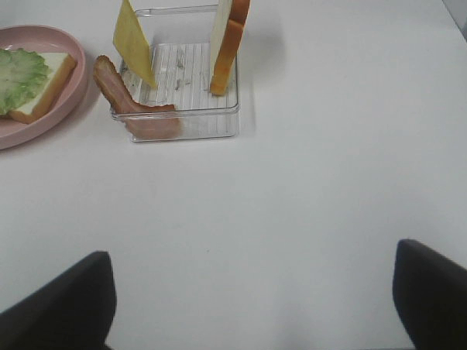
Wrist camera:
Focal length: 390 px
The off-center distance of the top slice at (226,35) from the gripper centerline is 0.015 metres to the left.
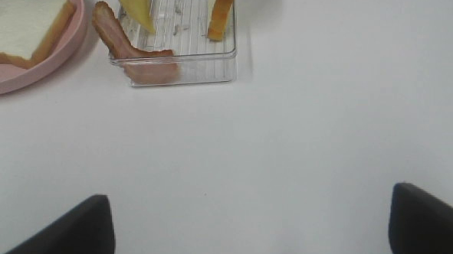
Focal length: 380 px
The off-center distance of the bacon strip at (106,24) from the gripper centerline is 0.134 metres to the left.
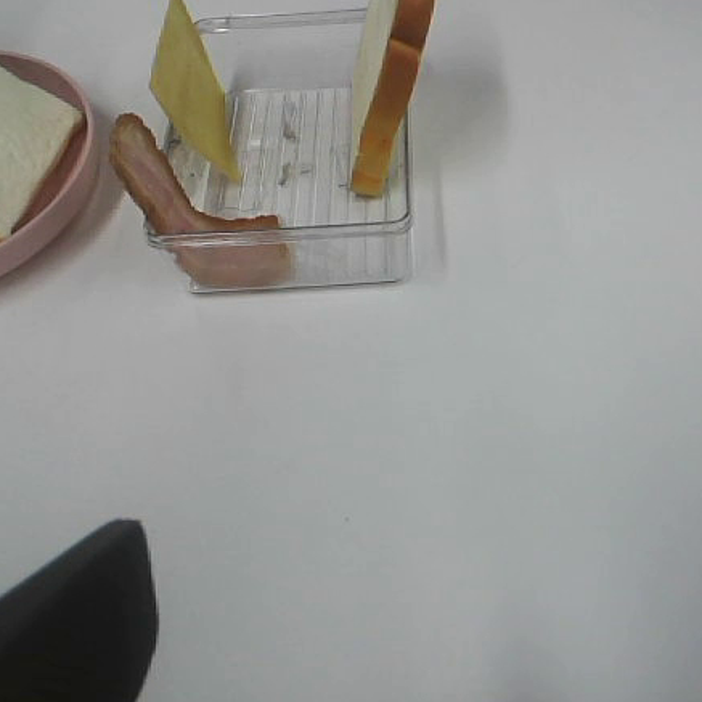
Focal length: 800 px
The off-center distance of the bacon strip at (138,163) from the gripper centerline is 0.134 metres to the left.
